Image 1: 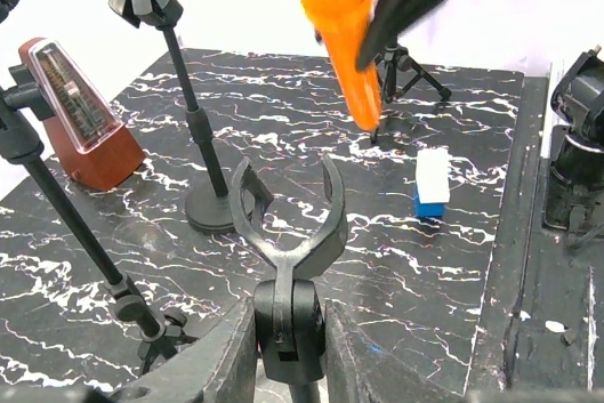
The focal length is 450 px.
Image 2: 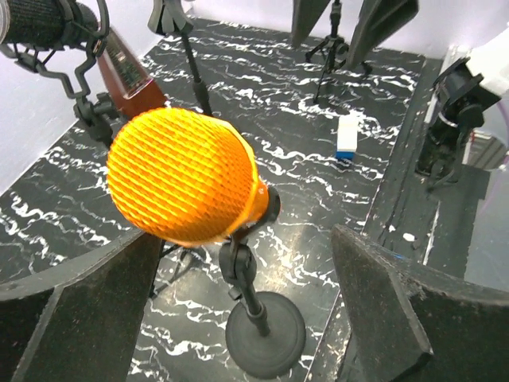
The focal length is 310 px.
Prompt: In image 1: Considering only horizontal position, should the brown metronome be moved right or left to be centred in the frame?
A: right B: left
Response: A

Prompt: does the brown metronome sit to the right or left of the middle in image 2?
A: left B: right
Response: A

